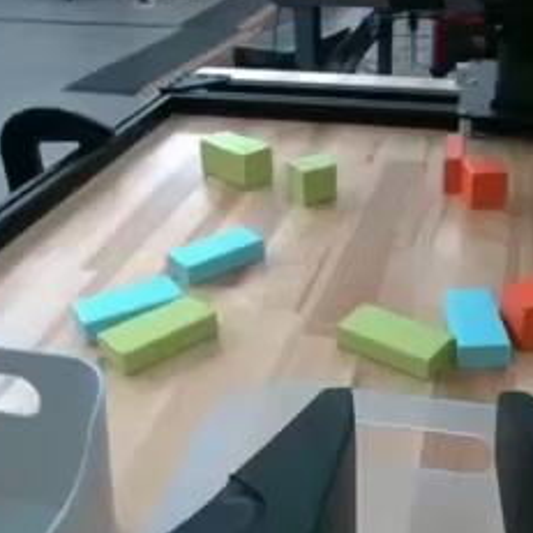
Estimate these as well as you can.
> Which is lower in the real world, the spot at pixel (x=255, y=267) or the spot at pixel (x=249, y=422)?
The spot at pixel (x=255, y=267)
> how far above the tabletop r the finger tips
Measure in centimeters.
17.7 cm
